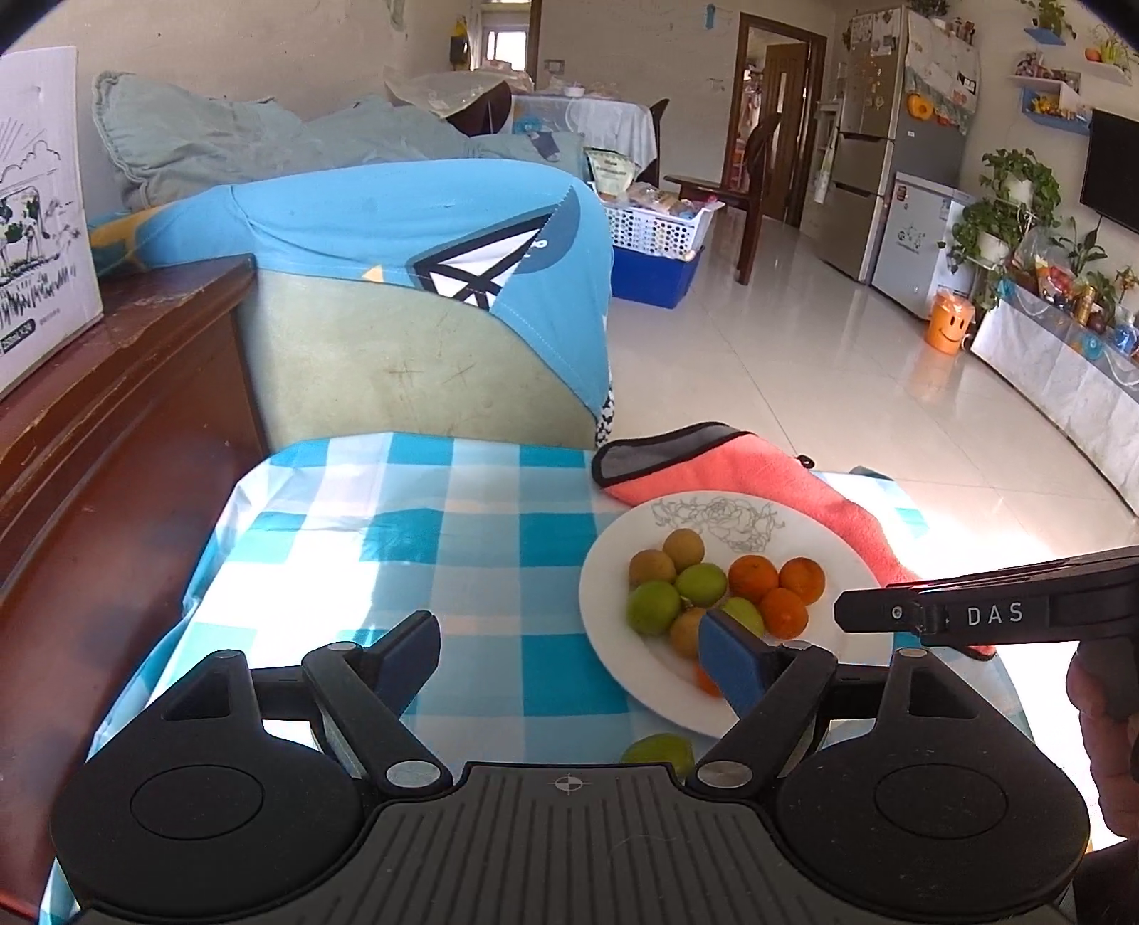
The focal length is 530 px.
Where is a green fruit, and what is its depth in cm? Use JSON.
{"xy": [654, 605], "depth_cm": 29.2}
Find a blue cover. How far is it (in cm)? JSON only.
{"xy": [512, 239], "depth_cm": 36.1}
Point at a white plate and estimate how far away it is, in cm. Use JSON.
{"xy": [737, 525], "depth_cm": 37.7}
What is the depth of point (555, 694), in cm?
27.4
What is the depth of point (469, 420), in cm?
45.4
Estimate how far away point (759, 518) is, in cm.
37.9
